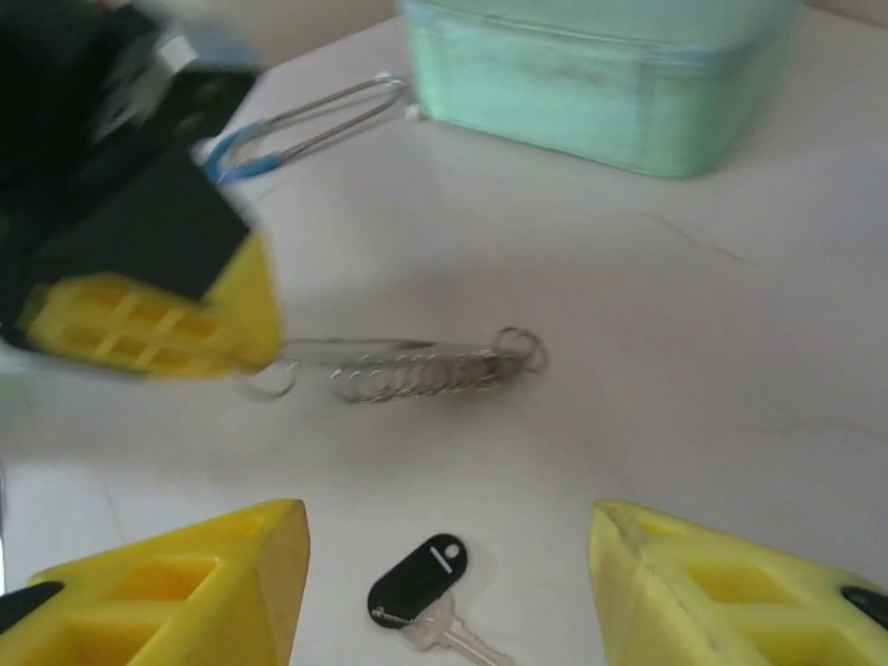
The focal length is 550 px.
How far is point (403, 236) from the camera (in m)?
0.370
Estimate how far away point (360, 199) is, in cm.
40.2
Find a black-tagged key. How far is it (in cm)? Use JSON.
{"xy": [418, 582], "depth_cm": 23.0}
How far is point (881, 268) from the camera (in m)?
0.298
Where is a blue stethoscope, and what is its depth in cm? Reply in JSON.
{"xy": [247, 167], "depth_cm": 43.8}
